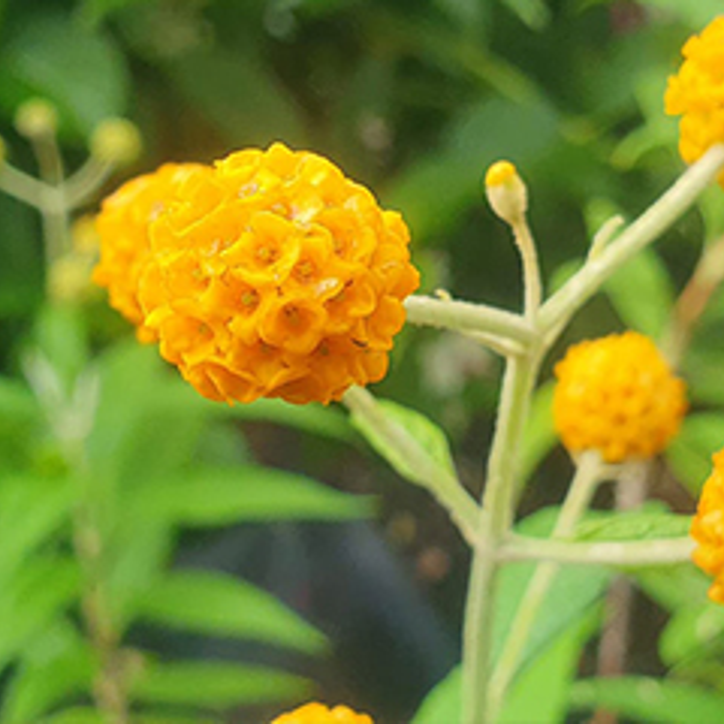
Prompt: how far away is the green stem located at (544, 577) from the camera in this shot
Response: 13.3 cm

